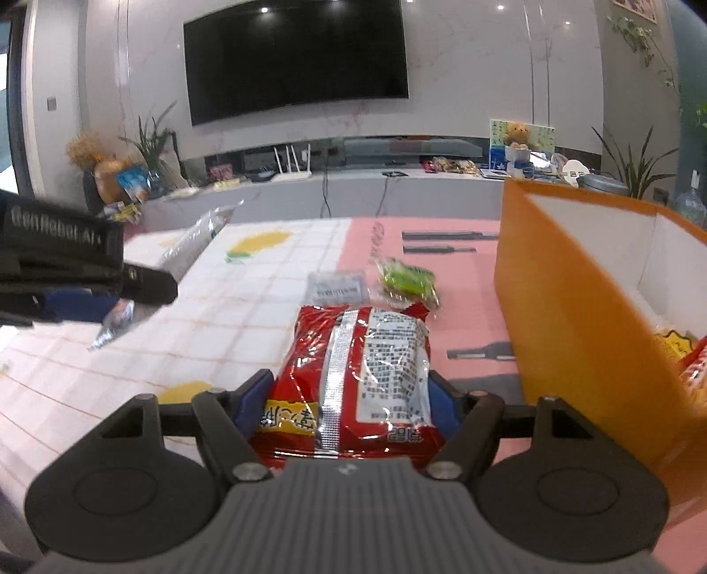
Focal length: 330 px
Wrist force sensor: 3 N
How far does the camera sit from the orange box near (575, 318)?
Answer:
Roughly 13.1 cm.
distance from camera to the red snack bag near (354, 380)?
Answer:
Maybe 11.4 cm.
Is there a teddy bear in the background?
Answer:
Yes, a small teddy bear can be seen in the background.
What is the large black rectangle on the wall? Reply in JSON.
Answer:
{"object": "television"}
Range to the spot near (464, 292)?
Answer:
The camera is 32.0 cm from the spot near (464, 292).
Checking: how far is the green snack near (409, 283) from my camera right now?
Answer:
I'd say 27.5 cm.
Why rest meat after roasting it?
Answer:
Resting lets the juices settle back through the meat, so it stays moist when cut.
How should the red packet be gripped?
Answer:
Hold it gently by its sides so the packaging doesn't burst or crush what's inside.
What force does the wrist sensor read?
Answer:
The wrist sensor reads 3 N.
